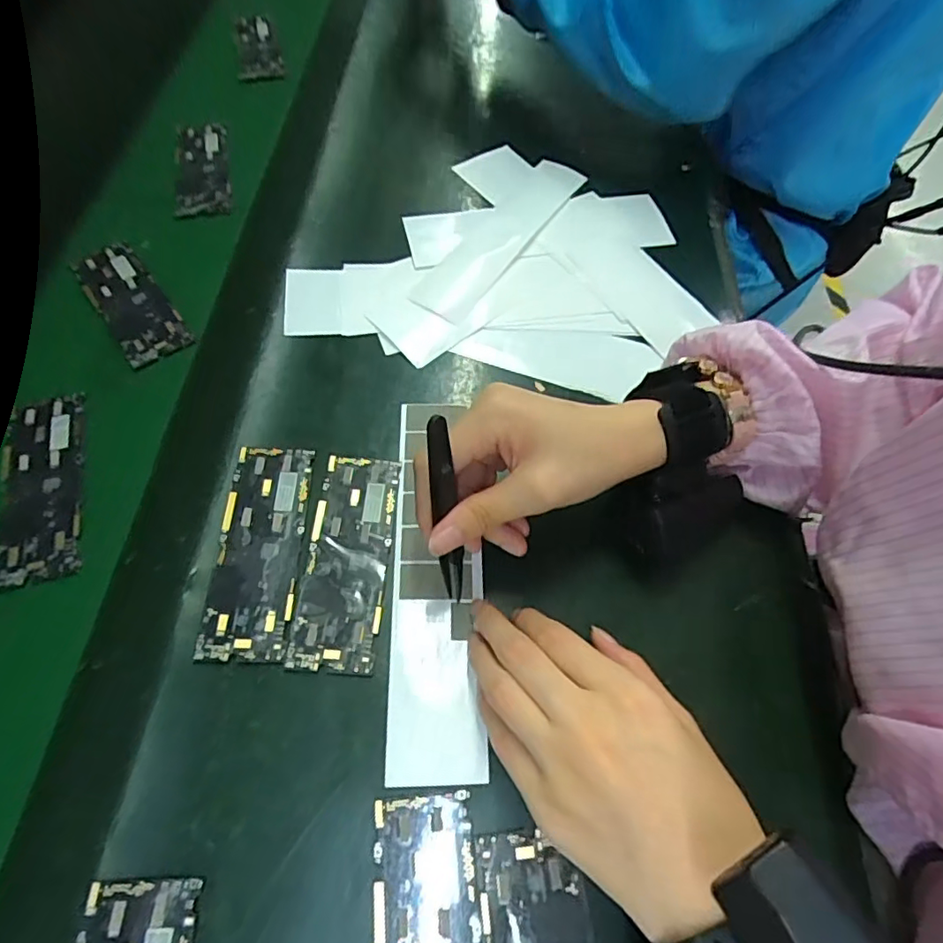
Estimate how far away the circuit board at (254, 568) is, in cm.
31.2
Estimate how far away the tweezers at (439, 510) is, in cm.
27.5
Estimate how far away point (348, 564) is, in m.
0.311
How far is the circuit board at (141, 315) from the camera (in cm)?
39.9
